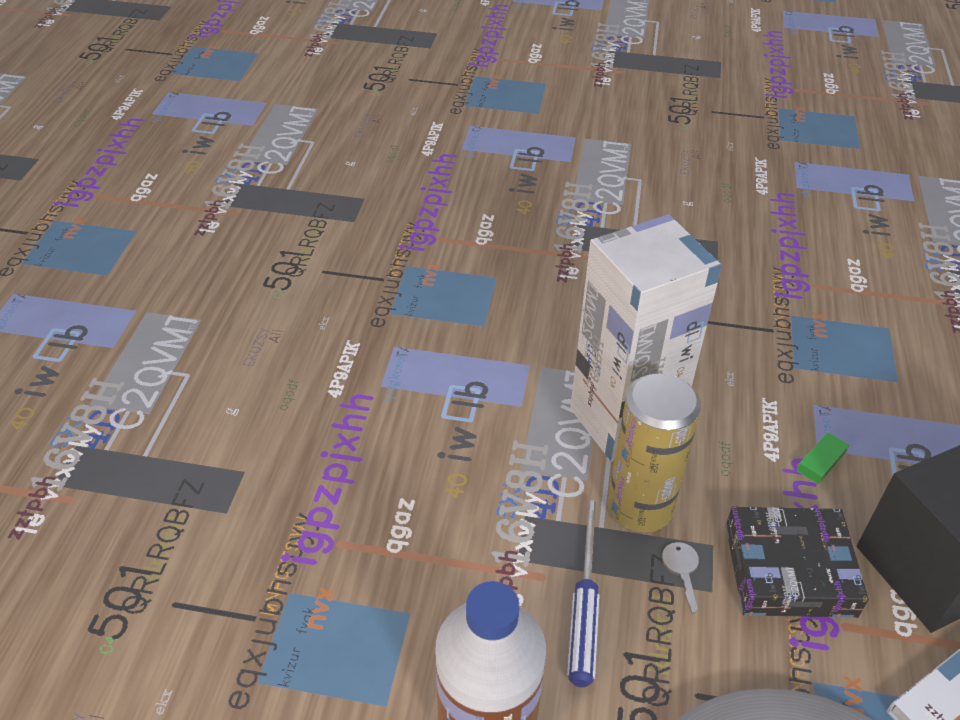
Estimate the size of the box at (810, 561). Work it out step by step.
True size ≈ 9.0 cm
Edges: (732, 560), (857, 563)
Apparent size = √((857 − 732)² + (563 − 560)²) = 125 px
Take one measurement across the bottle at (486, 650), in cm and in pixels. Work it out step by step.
True size ≈ 6.4 cm
Edges: (436, 650), (545, 650)
Apparent size = 545 − 436 = 109 px
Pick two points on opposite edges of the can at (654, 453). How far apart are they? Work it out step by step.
True size ≈ 5.2 cm
Edges: (617, 444), (686, 461)
Apparent size = √((686 − 617)² + (461 − 444)²) = 71 px
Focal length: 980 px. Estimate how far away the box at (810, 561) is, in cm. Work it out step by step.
Depth = focal length × true size ÷ apparent size = 980 × 9.0 ÷ 125 = 70.6 cm
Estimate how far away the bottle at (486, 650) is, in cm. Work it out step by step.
Depth = focal length × true size ÷ apparent size = 980 × 6.4 ÷ 109 = 57.5 cm
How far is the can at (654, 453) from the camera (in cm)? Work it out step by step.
Depth = focal length × true size ÷ apparent size = 980 × 5.2 ÷ 71 = 71.8 cm
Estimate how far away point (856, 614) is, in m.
0.718
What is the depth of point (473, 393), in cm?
87.3
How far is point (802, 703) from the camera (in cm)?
65.7
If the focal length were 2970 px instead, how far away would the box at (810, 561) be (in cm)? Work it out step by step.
Depth = focal length × true size ÷ apparent size = 2970 × 9.0 ÷ 125 = 213.8 cm
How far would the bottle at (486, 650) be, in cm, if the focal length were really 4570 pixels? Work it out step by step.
Depth = focal length × true size ÷ apparent size = 4570 × 6.4 ÷ 109 = 268.3 cm
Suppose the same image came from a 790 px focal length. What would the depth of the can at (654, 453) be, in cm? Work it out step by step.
Depth = focal length × true size ÷ apparent size = 790 × 5.2 ÷ 71 = 57.9 cm
